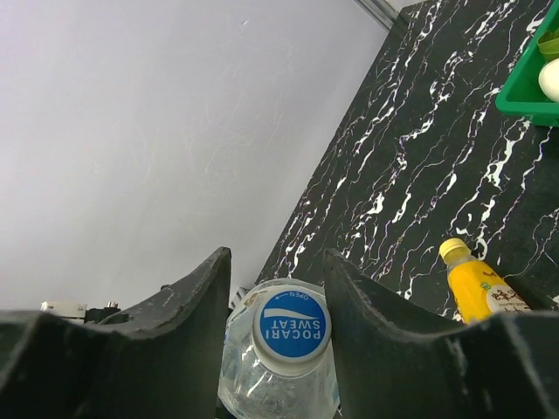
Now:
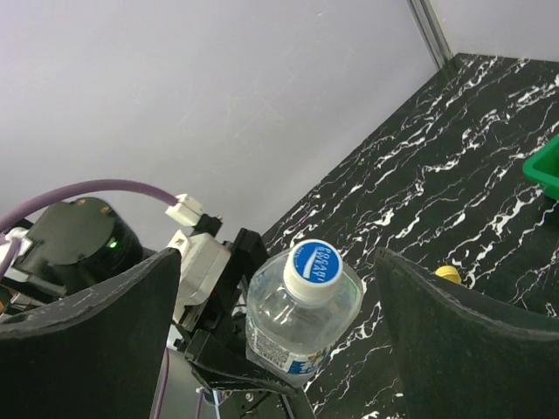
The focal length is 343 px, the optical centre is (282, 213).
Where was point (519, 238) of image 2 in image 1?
[521, 183]
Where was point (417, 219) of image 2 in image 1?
[408, 196]
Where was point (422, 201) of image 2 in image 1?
[408, 174]
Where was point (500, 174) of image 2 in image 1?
[479, 118]
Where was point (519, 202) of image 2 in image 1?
[508, 141]
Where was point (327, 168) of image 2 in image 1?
[310, 170]
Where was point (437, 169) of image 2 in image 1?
[414, 135]
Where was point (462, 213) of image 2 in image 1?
[452, 174]
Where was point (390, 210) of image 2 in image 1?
[380, 195]
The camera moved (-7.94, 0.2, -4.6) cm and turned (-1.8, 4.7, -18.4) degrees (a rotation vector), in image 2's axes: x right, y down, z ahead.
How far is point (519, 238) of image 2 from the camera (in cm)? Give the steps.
In image 1: (521, 183)
Lens distortion: small
With the camera's turn undone = (521, 183) rotated by (1.8, -4.7, 18.4) degrees = (481, 243)
Parallax in x = 481 - 519 = -38 px
Pixels from centre = 481 - 282 = 199 px
Depth = (focal length * move right - pixels from centre * move ahead) / parallax = (343 * (-7.94) - 199 * (-4.6)) / (-38) = (-2723.42 - (-915.4)) / (-38) = -1808.02 / (-38) = 47.6 cm
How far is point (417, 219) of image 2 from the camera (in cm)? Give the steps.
In image 1: (408, 196)
Lens distortion: small
With the camera's turn undone = (408, 196) rotated by (1.8, -4.7, 18.4) degrees = (378, 221)
Parallax in x = 378 - 417 = -39 px
Pixels from centre = 378 - 282 = 96 px
Depth = (focal length * move right - pixels from centre * move ahead) / parallax = (343 * (-7.94) - 96 * (-4.6)) / (-39) = (-2723.42 - (-441.6)) / (-39) = -2281.82 / (-39) = 58.5 cm
